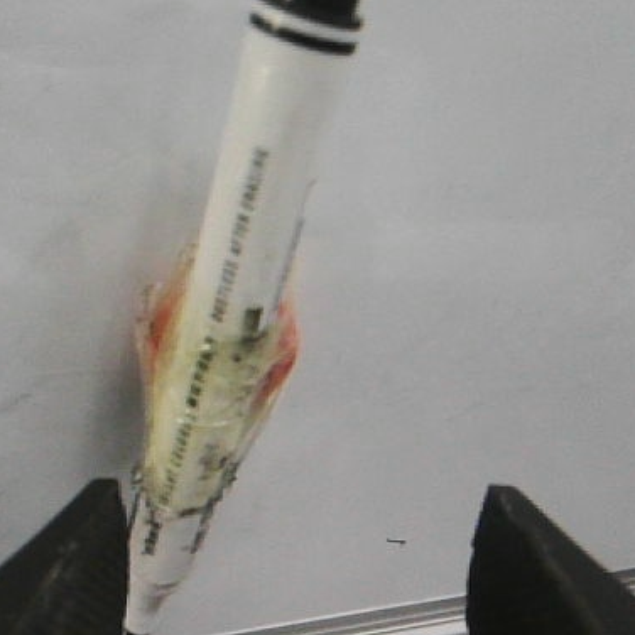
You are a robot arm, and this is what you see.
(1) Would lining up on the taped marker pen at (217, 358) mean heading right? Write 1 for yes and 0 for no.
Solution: 0
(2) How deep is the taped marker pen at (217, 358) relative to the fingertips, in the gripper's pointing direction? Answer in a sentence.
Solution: The remaining forward travel before the fingers are even with the taped marker pen at (217, 358) is 1.0 in.
